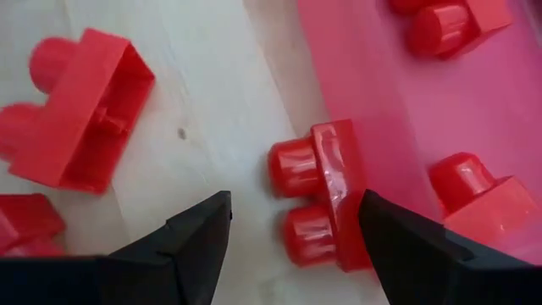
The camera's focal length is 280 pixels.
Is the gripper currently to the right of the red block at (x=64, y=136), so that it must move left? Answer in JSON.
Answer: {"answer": true}
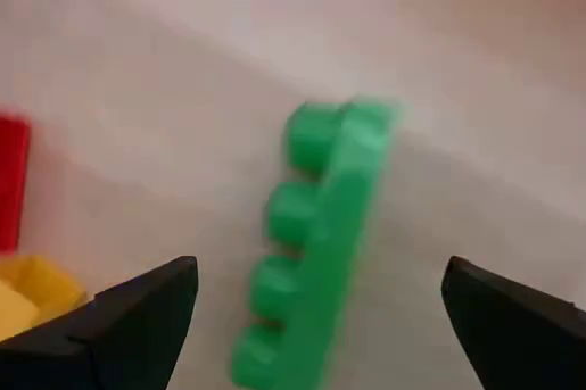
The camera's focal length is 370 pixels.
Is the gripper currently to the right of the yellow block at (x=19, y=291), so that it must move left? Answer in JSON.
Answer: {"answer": true}
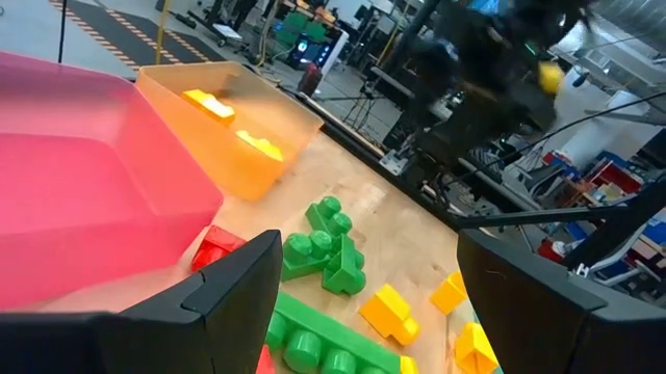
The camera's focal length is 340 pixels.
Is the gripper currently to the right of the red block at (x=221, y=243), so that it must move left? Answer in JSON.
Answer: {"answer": true}
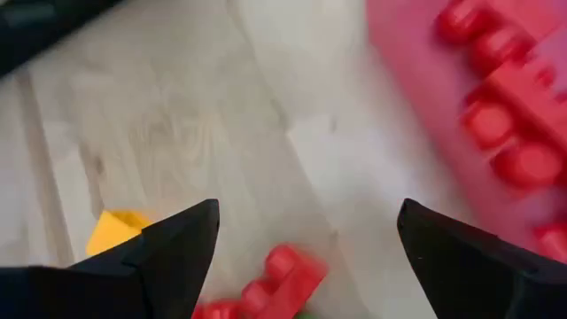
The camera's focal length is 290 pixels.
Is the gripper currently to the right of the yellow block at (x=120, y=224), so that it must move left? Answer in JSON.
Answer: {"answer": true}
